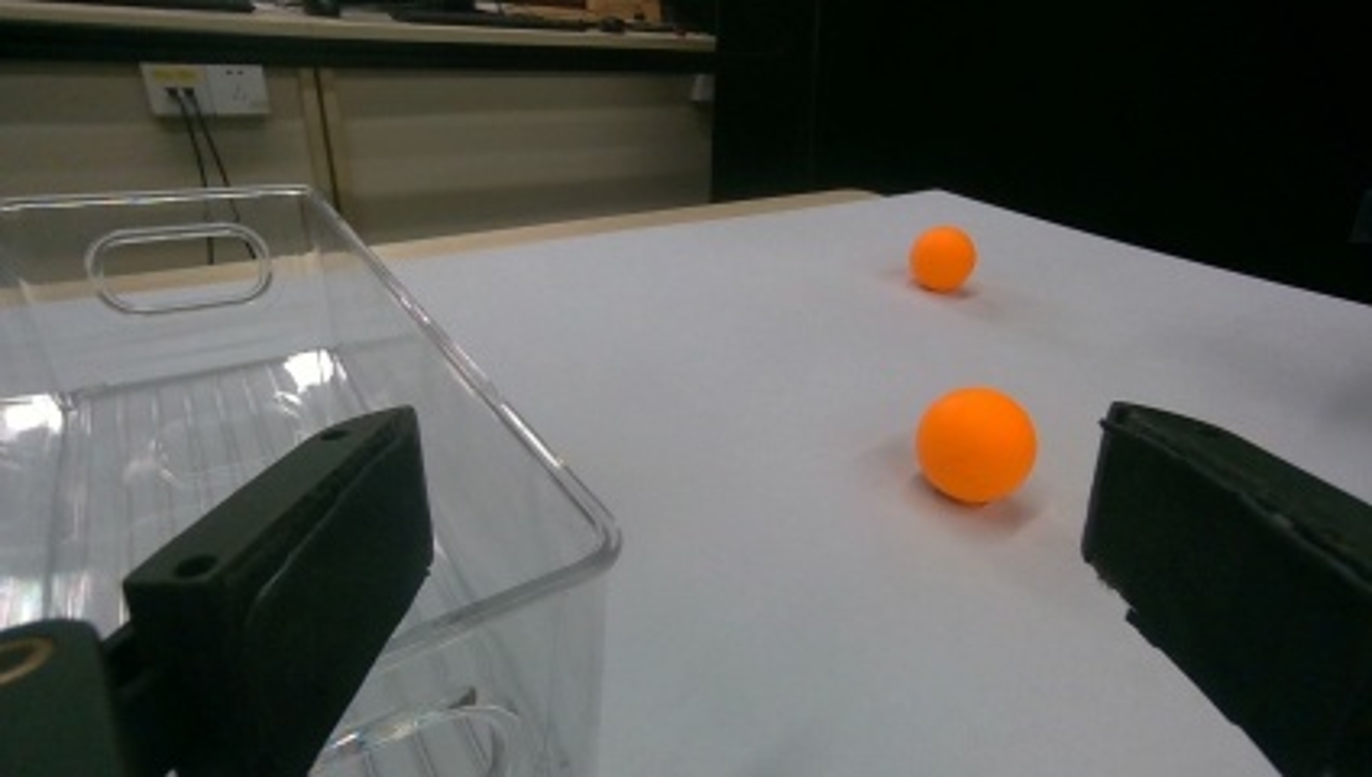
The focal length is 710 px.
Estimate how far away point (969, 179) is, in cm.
107.6
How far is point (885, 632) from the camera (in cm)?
19.6
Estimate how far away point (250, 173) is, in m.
1.289
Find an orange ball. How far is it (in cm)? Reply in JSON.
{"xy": [975, 435], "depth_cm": 23.2}
